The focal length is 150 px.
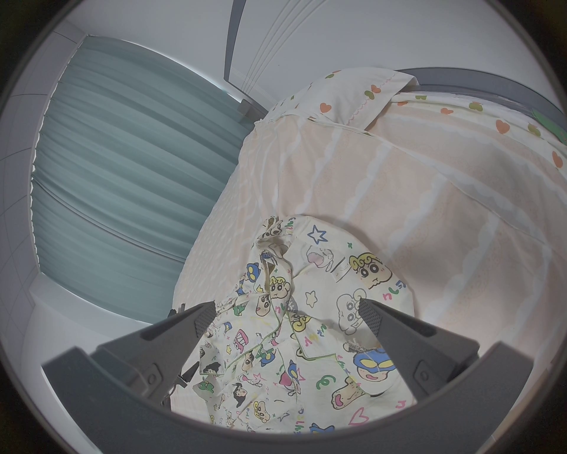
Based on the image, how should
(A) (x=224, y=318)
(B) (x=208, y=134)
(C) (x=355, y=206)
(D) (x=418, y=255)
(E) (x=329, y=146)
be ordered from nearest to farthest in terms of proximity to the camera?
1. (D) (x=418, y=255)
2. (C) (x=355, y=206)
3. (E) (x=329, y=146)
4. (A) (x=224, y=318)
5. (B) (x=208, y=134)

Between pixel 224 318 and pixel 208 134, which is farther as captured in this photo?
pixel 208 134

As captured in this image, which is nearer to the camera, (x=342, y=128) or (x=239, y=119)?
(x=342, y=128)

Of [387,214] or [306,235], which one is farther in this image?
[306,235]

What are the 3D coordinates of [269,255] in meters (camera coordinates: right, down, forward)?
(-0.021, 0.044, 0.239)

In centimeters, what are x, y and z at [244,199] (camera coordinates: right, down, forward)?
(-12.7, -9.3, 50.0)

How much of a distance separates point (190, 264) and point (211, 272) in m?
0.652

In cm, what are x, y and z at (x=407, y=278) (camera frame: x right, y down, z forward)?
(12.4, 5.1, 12.0)

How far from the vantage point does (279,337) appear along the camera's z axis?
190 mm

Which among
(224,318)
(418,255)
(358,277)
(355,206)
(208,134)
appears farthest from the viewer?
(208,134)

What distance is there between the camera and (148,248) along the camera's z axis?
1.320 metres

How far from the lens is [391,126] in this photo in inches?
8.40

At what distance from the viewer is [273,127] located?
31.9 cm

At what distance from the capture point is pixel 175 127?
1003 mm

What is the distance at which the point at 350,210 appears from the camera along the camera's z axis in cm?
19.6

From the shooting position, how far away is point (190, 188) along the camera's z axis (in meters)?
1.298

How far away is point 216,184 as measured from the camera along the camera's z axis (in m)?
1.397

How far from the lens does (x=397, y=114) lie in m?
0.209

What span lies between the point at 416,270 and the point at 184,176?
160.9cm

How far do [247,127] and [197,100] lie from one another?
0.539m

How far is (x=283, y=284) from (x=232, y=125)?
5.010ft

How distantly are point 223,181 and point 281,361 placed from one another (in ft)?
4.951

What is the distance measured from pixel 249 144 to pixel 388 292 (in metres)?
0.571
